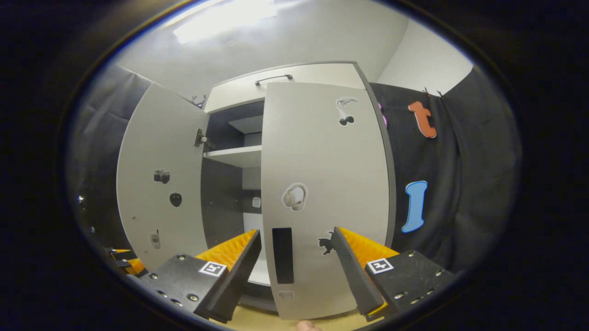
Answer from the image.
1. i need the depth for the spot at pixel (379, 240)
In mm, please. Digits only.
247
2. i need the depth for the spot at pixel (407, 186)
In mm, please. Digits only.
565
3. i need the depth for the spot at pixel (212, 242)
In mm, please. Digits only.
362
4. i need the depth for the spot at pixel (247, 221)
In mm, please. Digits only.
634
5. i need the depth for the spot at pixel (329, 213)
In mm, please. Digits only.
260
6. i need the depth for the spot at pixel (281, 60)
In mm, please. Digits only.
1180
